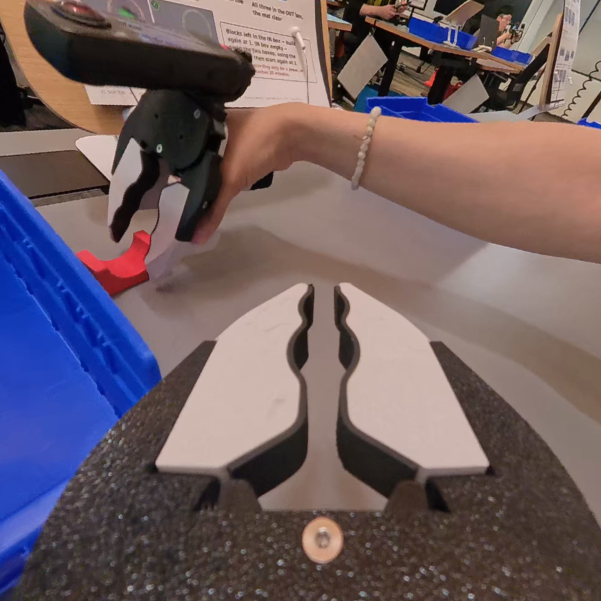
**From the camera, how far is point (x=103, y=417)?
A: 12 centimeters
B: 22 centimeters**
B

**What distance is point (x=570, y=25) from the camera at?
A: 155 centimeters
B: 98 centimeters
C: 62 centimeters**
B

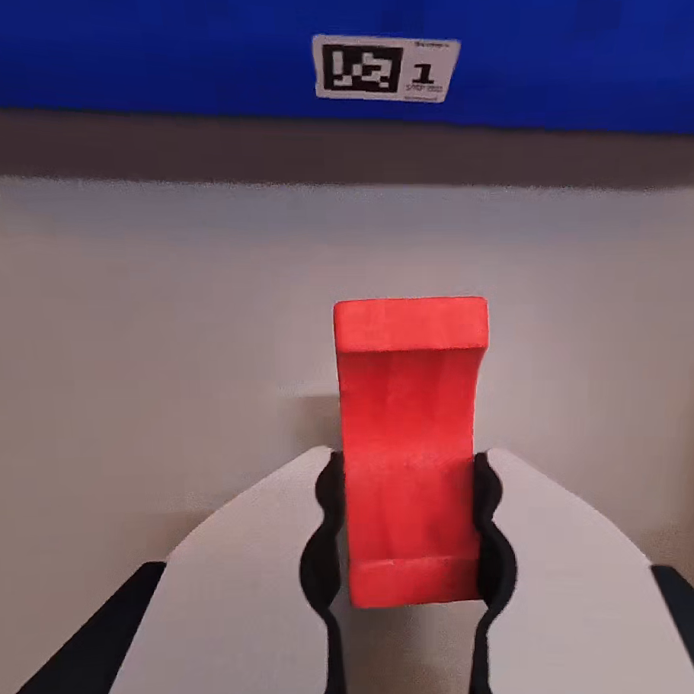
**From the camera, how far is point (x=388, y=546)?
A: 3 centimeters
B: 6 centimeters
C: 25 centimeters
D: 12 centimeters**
D

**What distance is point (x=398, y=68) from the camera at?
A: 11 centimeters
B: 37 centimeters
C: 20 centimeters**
C

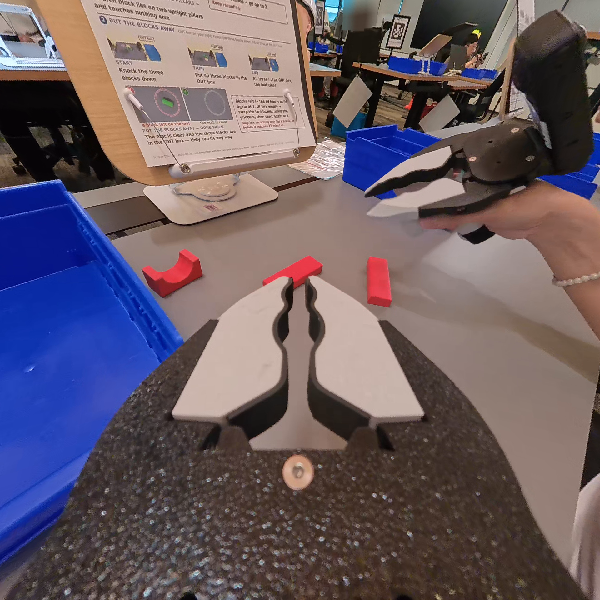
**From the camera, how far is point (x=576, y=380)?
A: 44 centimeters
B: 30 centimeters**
B

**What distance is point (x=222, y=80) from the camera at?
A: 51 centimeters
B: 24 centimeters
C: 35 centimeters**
C

